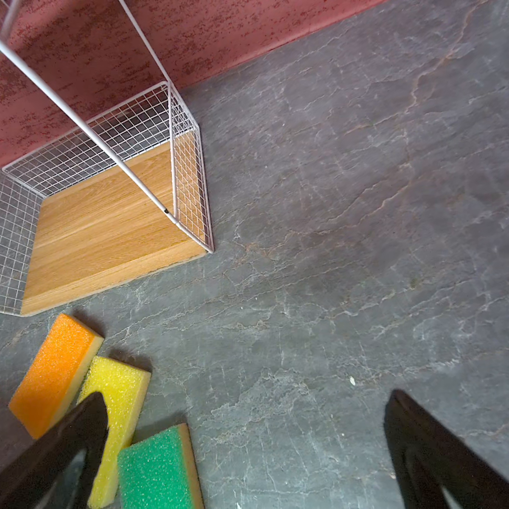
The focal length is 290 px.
Scanning the photo from the right edge inward, does the shelved orange sponge at (43,396) show up earlier than the yellow sponge at (120,380)?
No
Looking through the wrist camera, on which side of the gripper would you find the shelved orange sponge at (43,396): right or left?
Left
